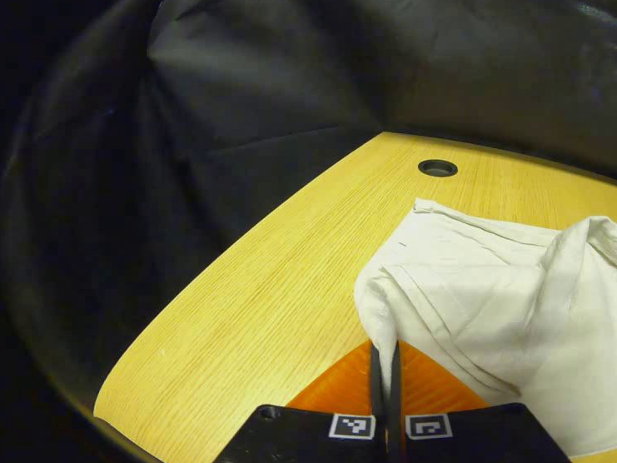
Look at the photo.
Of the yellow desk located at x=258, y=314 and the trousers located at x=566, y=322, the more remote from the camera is the yellow desk.
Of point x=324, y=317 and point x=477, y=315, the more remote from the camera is point x=324, y=317.
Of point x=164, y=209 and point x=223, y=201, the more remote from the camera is point x=223, y=201.
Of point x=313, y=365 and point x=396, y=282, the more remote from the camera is point x=396, y=282.
